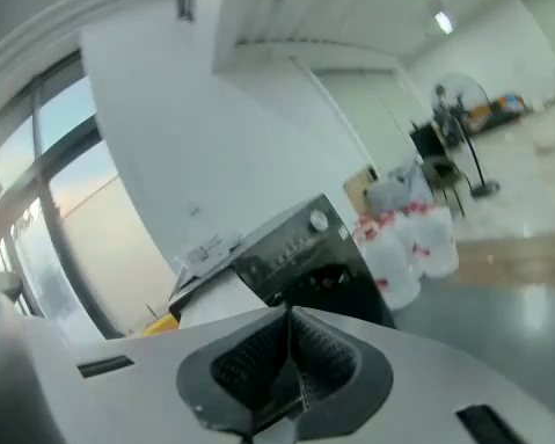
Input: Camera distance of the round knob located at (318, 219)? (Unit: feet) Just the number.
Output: 1.7
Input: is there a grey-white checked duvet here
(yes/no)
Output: no
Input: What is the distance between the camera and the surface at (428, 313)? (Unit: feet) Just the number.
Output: 2.3
